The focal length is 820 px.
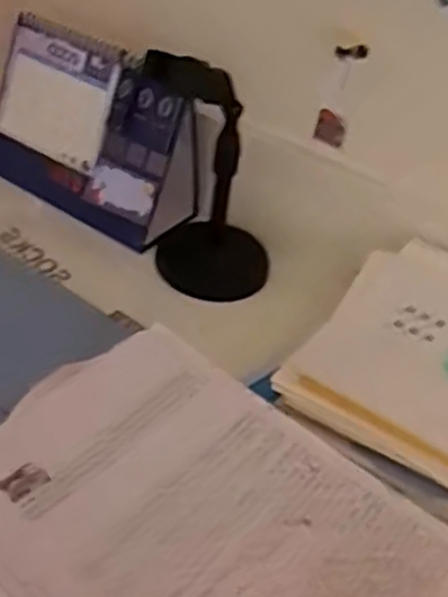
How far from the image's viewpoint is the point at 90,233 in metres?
0.82

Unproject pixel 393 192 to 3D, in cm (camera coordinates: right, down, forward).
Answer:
(15.2, -9.6, 74.2)

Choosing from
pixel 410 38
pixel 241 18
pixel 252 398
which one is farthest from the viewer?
pixel 241 18

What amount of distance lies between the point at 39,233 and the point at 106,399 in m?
0.30

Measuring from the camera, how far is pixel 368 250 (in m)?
0.74

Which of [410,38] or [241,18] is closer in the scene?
[410,38]

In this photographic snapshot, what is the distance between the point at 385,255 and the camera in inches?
28.21

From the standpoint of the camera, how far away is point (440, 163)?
2.348 ft

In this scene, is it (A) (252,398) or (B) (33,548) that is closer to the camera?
(B) (33,548)

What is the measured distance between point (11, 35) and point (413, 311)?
0.48 metres

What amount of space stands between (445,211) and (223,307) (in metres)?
0.21

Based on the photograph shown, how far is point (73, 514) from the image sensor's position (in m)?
0.48

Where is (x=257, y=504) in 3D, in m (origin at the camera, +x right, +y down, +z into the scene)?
(0.019, 0.124, 0.515)

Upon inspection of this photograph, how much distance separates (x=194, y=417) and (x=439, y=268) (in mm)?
272

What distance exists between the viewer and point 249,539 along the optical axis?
493 mm

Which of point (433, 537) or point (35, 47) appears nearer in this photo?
point (433, 537)

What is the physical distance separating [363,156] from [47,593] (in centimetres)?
47.2

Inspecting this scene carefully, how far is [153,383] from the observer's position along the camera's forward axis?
57.5 cm

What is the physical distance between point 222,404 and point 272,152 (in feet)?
1.02

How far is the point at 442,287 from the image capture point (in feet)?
2.26

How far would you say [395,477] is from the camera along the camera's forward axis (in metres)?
0.58

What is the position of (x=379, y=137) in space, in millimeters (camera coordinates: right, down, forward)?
(139, -144, 733)

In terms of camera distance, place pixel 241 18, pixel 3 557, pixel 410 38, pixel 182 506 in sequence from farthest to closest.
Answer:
pixel 241 18 > pixel 410 38 > pixel 182 506 > pixel 3 557
